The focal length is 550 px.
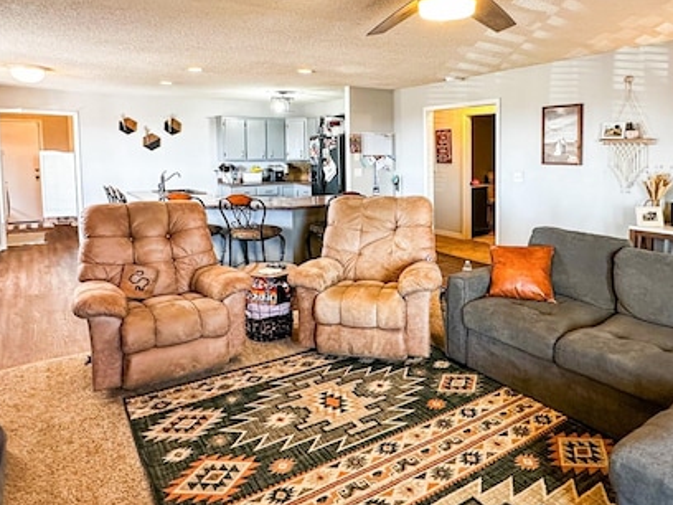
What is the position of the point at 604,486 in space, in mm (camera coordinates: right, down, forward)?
(1109, 966, 2158)

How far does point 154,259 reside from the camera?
3849 mm

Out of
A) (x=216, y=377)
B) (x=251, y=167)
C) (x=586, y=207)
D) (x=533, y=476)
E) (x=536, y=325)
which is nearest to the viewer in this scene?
(x=533, y=476)

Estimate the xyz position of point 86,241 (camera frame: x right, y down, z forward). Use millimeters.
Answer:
(-1605, -67, 3787)

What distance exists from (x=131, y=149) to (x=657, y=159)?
26.2ft

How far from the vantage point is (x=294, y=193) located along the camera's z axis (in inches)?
368

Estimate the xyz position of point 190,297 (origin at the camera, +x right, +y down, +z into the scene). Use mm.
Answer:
(-918, 293, 3647)

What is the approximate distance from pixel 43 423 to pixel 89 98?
24.4 feet

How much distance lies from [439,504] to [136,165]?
8.78 meters

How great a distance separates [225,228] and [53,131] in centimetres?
765

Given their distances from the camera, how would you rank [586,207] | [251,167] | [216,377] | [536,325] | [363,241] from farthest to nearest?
[251,167]
[586,207]
[363,241]
[216,377]
[536,325]

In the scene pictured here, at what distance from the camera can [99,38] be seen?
16.3 ft

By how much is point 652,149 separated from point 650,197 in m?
0.48

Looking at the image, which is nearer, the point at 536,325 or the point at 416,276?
the point at 536,325

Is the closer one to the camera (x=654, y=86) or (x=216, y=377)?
(x=216, y=377)

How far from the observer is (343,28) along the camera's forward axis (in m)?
4.38

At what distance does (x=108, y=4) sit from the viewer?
3.84m

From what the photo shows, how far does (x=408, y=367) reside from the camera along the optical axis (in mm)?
3484

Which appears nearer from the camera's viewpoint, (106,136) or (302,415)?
(302,415)

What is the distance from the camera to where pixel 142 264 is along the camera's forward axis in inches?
150

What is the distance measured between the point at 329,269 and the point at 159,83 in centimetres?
528

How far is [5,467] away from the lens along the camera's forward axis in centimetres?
253

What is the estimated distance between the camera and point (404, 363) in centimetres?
353
